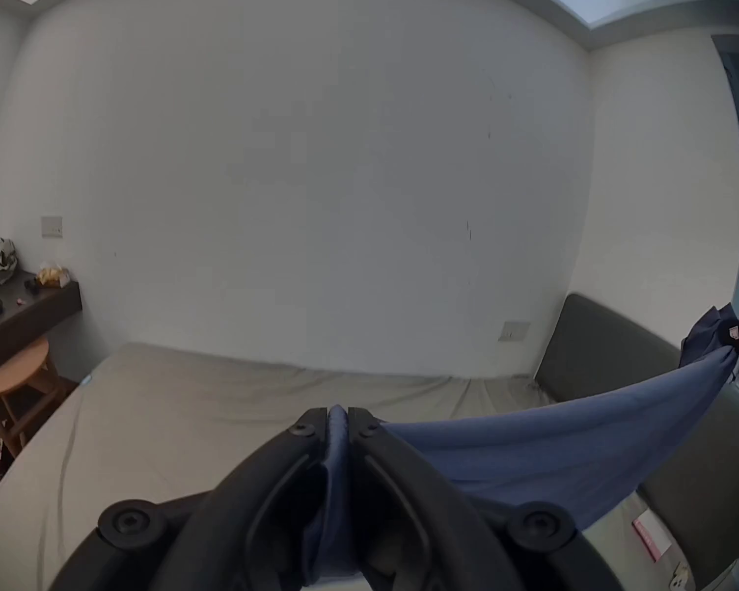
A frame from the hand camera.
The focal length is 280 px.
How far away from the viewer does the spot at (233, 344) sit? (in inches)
39.0 inches

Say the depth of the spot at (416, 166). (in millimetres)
893 millimetres

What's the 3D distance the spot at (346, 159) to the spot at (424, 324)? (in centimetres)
67.7 centimetres

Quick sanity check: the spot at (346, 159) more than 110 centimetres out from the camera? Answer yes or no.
No

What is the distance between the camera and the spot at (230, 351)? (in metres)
0.999 metres

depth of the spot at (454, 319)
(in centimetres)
111.5 centimetres

